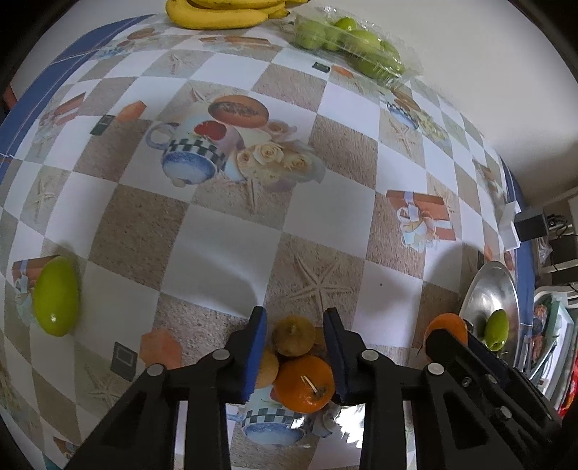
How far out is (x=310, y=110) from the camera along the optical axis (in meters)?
0.176

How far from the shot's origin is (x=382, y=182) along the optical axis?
182mm

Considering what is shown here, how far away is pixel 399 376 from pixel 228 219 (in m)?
0.131

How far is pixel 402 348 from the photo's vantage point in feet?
0.528

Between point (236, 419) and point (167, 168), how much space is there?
0.608 feet

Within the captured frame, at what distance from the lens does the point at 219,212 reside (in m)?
0.141

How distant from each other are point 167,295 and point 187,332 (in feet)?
0.087

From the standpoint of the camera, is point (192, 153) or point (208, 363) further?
point (192, 153)

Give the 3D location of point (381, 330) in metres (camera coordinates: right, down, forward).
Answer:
(0.070, 0.060, 0.158)

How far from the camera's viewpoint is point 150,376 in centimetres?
6.1

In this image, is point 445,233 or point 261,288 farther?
point 445,233

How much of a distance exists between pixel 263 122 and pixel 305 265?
0.405 ft

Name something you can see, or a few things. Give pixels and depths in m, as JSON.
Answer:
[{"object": "stem", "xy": [314, 388], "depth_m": 0.102}, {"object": "brown round fruit", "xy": [293, 335], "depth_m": 0.120}]

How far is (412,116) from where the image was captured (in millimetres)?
222

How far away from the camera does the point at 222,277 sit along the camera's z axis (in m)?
0.135

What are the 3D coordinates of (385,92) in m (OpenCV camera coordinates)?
(0.123, -0.217, 0.219)

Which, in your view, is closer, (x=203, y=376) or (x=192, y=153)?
(x=203, y=376)

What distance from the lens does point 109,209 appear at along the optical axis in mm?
119
